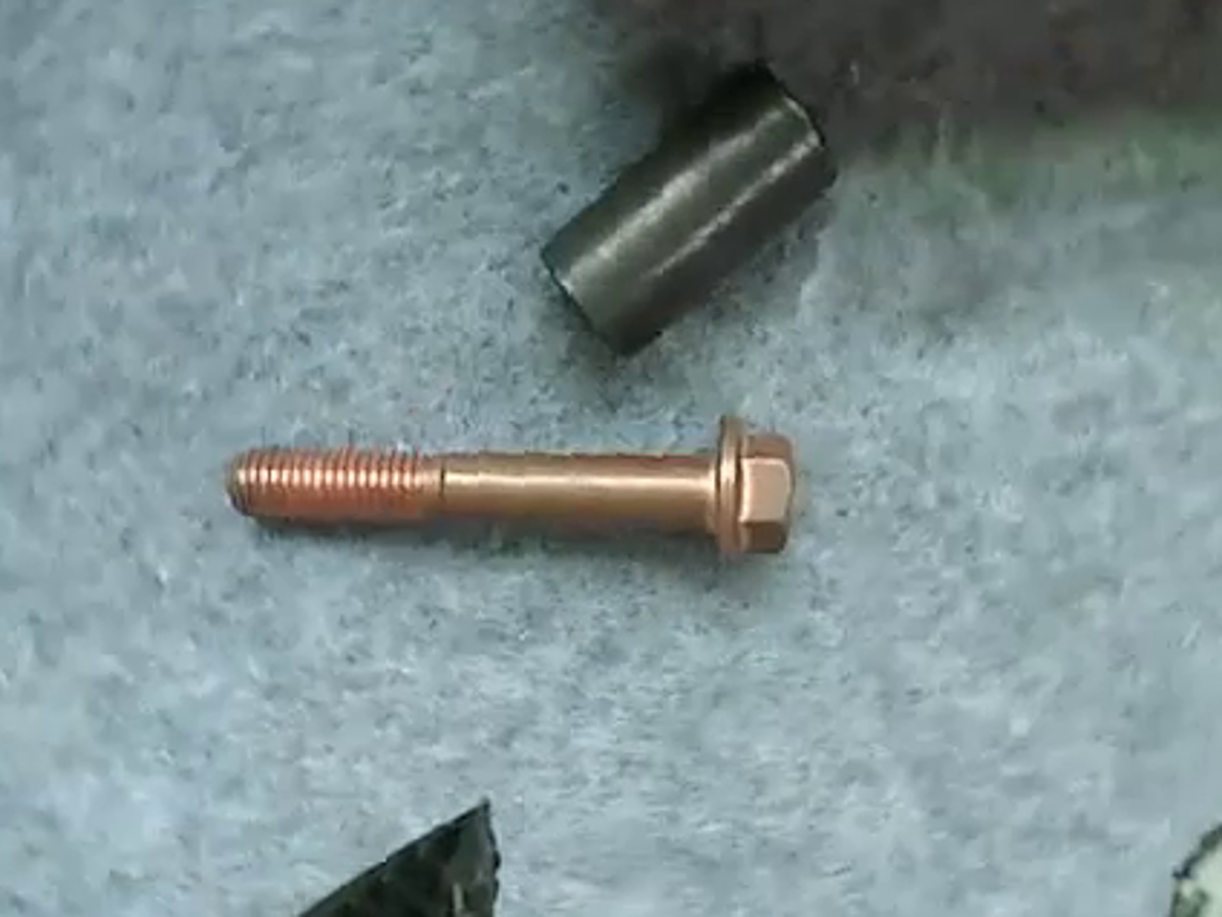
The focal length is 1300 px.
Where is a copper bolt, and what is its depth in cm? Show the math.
Pixel: (727, 494)
Endpoints: (229, 485), (794, 485)
Size in pixels = 794 − 229 = 565 px
Physical size ≈ 7.7 cm
Depth = focal length × physical size ÷ size in pixels = 1300 × 7.7 ÷ 565 = 17.7 cm
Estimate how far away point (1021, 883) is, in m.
0.194
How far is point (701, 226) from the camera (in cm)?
15.6
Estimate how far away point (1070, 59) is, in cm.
16.2
